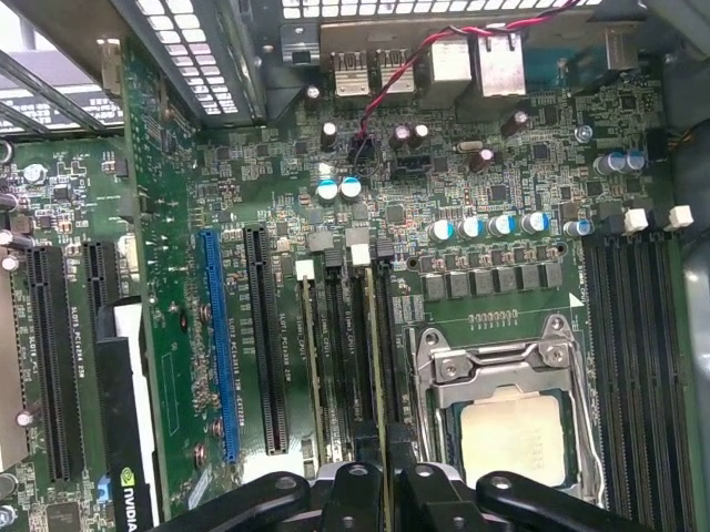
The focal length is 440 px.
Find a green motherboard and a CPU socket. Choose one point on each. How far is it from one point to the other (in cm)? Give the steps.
Green motherboard: at (509, 167), depth ≈ 18.9 cm
CPU socket: at (511, 416), depth ≈ 18.1 cm
Offset across the image ≈ 10.5 cm
Depth offset = 18.9 - 18.1 = 0.8 cm
Total distance = sqrt(offset across the image^2 + depth offset^2) = sqrt(10.5^2 + 0.8^2) = 10.5 cm
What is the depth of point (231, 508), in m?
0.089
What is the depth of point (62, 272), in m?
0.172
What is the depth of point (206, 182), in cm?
17.8
